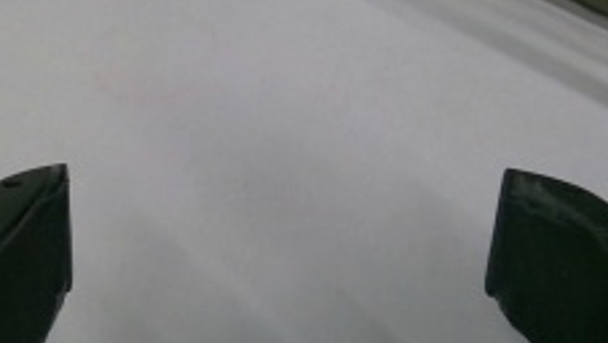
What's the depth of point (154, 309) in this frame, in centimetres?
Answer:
around 12.7 centimetres
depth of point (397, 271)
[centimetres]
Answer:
around 13.7 centimetres
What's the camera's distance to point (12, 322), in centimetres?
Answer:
around 6.8 centimetres
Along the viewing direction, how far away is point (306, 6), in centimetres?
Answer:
around 19.0 centimetres
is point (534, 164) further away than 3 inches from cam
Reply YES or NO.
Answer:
YES
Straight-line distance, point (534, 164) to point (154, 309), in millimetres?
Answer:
around 101 millimetres
